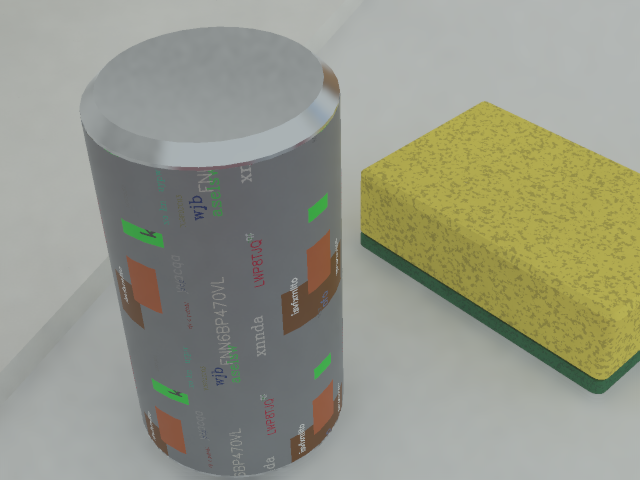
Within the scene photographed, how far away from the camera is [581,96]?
0.47m

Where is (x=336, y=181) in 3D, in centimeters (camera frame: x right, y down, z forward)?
(0.4, -1.5, 25.5)

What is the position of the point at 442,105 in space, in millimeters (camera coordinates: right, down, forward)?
(59, -64, 466)

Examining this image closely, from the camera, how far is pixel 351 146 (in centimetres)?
44.1

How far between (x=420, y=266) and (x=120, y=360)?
113 mm

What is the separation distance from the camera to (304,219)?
0.804 ft

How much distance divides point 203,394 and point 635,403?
144 mm

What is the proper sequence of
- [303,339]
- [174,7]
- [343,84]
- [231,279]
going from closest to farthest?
[231,279]
[303,339]
[343,84]
[174,7]

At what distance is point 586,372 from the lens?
31.9 centimetres

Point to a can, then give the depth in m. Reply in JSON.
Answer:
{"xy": [224, 241], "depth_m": 0.237}

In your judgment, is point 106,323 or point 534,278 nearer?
point 534,278

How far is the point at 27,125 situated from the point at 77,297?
0.12m

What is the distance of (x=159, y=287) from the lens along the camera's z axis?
9.87 inches

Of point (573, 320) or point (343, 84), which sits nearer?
point (573, 320)

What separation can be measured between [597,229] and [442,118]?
0.14 m

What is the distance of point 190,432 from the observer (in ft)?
0.94

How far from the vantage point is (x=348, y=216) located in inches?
15.77

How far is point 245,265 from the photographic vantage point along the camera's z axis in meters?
0.24
